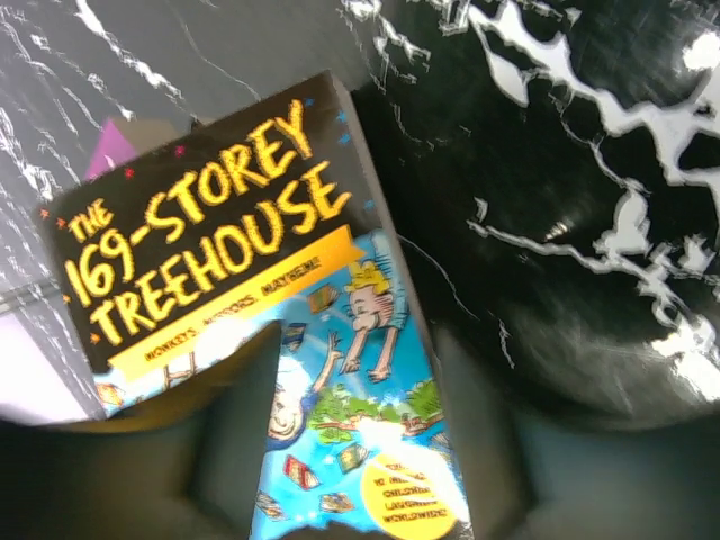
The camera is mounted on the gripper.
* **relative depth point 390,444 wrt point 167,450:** 0.080 m
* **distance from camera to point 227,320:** 0.143 m
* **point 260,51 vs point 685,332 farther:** Point 260,51
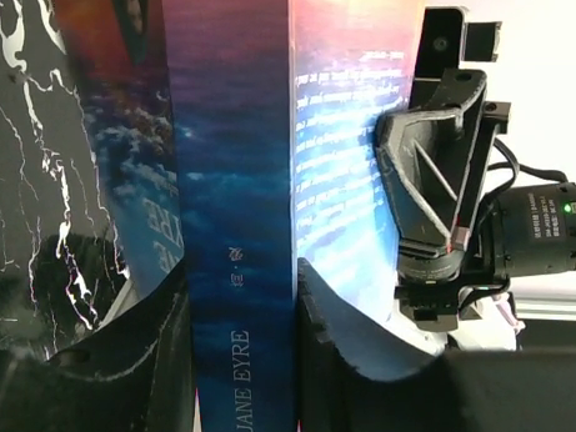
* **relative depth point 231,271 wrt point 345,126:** -0.046 m
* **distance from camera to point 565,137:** 0.713 m
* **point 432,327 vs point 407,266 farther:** Point 432,327
